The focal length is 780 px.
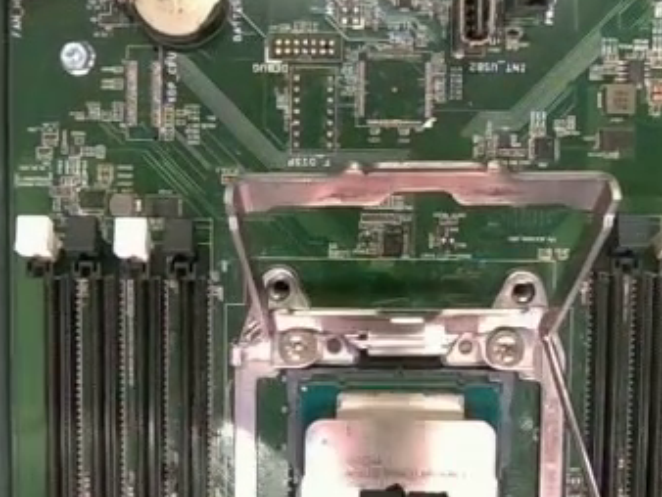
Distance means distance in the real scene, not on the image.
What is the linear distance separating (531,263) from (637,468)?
2.13 inches

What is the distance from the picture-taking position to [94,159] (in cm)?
18.1

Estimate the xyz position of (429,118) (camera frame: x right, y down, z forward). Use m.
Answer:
(0.023, -0.030, 0.177)

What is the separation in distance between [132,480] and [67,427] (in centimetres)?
1.9

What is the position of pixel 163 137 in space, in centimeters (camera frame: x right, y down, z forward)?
(-3.9, -2.6, 18.0)

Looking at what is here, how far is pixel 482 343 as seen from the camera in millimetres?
177

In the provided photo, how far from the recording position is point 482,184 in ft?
0.581

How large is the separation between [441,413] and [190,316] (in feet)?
0.201

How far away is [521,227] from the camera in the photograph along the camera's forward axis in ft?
0.585

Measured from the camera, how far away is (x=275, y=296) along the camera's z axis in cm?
18.1

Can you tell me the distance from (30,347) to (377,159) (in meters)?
0.091

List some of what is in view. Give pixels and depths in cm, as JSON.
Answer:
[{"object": "cpu", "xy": [392, 449], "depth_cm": 17.4}, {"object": "motherboard socket", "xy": [261, 474], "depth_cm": 18.2}]

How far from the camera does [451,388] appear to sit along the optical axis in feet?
0.577

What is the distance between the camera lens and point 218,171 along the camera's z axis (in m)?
0.180

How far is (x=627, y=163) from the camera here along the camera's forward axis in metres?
0.176
